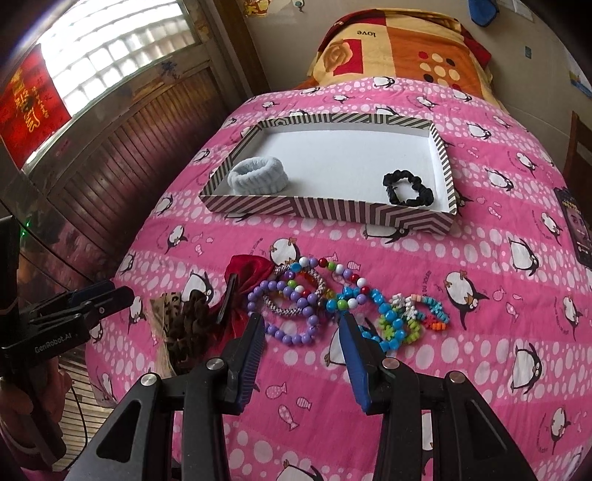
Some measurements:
Report the depth value at point 442,192. No need to be exact. Write numbers in words.
Answer: nine inches
Judging by depth only, is point 162,353 nearer to the viewer than point 413,379? Reply YES or NO.
Answer: NO
Point 262,293 is it farther from camera than point 284,142? Reply YES or NO.
Answer: NO
In terms of distance to the camera, which is greater: point 164,301 or point 315,350?
Answer: point 164,301
Between point 162,353 and point 442,192, what's the distance? No need to be exact. Write numbers in words.
Answer: fifteen inches
Based on this photo, what's the distance between point 284,142 and point 315,350? No need to be exact. Write numbers in words.
Answer: fourteen inches
How far is point 413,379 located from point 164,301? No need to be exact. Write numbers in words.
Answer: ten inches
